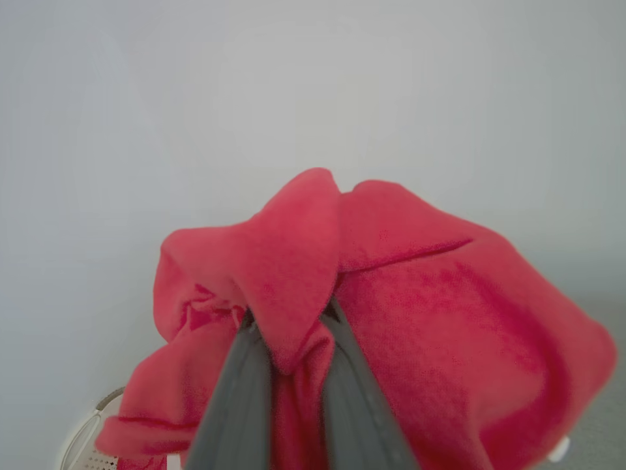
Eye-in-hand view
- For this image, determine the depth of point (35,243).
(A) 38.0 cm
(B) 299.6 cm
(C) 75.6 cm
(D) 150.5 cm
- (A) 38.0 cm
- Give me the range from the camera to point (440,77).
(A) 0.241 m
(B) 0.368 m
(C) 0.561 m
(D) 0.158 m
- (B) 0.368 m
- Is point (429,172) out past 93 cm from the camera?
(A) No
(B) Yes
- (A) No
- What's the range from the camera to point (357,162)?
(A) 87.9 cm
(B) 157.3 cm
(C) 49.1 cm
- (C) 49.1 cm
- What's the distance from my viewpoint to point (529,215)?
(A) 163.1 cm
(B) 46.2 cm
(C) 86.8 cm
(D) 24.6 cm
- (B) 46.2 cm
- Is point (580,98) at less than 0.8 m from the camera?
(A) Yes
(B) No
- (A) Yes
